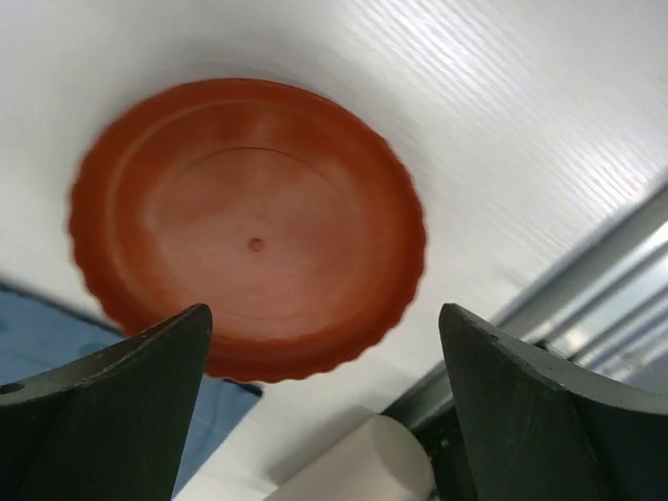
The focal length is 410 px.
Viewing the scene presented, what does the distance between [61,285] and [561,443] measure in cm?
24.7

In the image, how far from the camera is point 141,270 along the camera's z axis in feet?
0.720

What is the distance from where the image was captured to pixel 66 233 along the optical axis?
0.687 ft

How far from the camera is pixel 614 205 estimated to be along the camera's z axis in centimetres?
21.7

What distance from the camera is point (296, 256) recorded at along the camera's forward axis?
0.223 metres

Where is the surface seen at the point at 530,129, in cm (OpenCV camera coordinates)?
(9.4, -5.9, 19.4)

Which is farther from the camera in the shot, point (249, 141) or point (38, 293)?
point (38, 293)

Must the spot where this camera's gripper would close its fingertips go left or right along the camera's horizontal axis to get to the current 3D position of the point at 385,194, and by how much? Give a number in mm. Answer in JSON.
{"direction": "right", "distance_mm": 30}

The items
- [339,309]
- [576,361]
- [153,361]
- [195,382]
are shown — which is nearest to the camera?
[153,361]

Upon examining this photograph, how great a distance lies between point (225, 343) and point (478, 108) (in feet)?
0.626

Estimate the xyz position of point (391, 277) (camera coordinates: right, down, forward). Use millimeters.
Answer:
(33, 13, 232)

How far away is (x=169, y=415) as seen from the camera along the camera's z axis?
0.361ft

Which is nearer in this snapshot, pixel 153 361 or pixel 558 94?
pixel 153 361

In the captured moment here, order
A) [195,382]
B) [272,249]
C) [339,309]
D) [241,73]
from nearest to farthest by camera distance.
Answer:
[195,382] → [241,73] → [272,249] → [339,309]

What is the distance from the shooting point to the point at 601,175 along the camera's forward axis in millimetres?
207

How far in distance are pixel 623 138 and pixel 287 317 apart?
20.0cm

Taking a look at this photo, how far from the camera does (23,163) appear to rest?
19.0 cm

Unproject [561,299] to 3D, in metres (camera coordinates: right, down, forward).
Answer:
(0.139, 0.028, 0.249)

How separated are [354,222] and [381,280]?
40 millimetres

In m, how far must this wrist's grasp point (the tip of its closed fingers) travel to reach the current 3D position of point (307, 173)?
0.077

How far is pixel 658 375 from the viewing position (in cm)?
29.0

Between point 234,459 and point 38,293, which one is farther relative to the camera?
point 234,459

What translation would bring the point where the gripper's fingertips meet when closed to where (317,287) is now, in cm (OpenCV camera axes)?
(-0.5, -0.1, 8.5)

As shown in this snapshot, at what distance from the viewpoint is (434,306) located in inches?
9.72

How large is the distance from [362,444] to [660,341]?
21.2 centimetres

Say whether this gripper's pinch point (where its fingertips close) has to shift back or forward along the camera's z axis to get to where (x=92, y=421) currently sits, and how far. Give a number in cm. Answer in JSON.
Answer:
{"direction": "back", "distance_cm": 7.4}

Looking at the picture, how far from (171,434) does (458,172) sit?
167 millimetres
